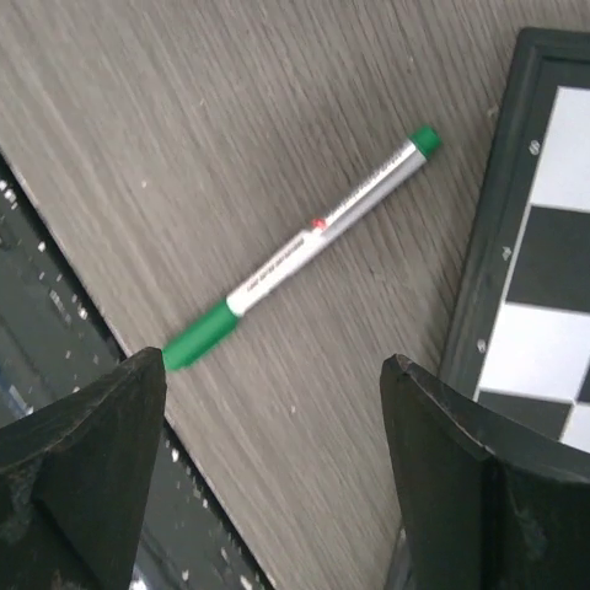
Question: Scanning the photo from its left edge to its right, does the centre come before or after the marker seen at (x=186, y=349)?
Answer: after

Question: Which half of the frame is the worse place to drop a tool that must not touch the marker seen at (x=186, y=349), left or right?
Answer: left

